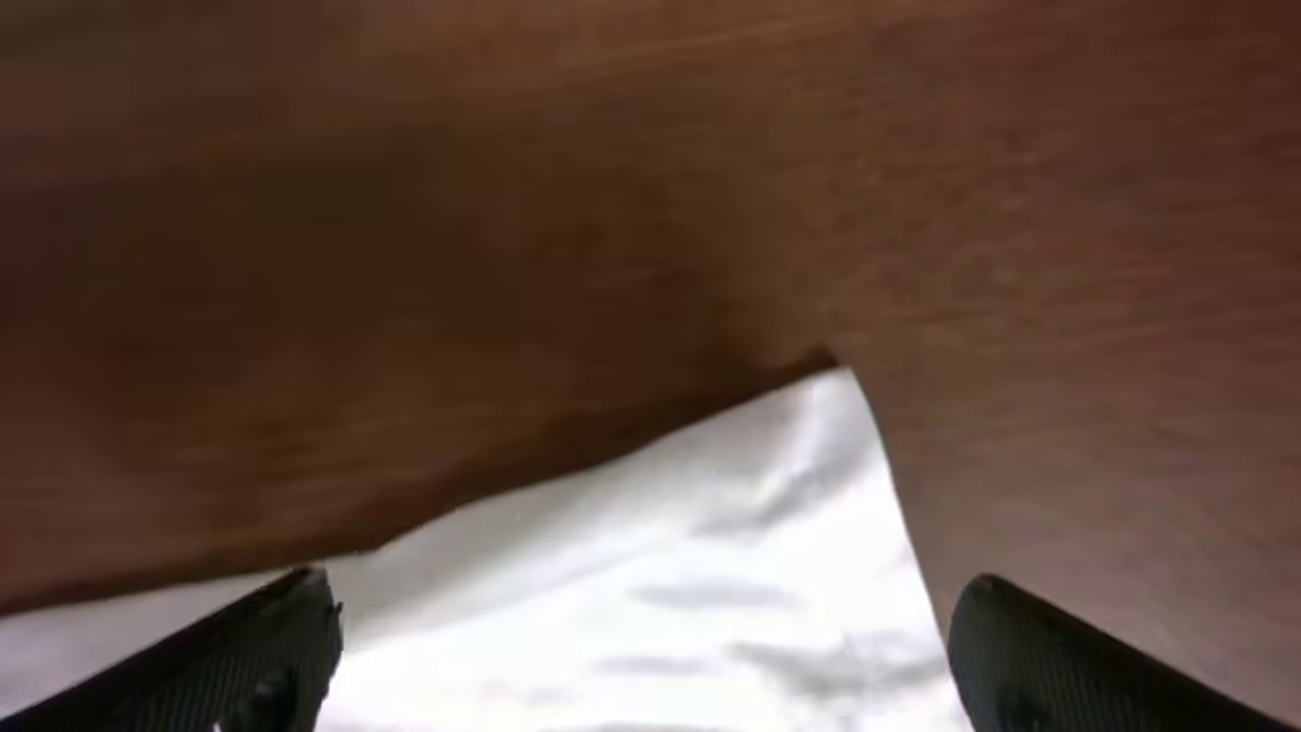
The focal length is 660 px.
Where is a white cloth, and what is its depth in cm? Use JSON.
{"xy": [679, 592], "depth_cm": 14.9}
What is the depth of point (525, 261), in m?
0.152
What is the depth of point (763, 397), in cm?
14.5
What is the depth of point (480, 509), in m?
0.153
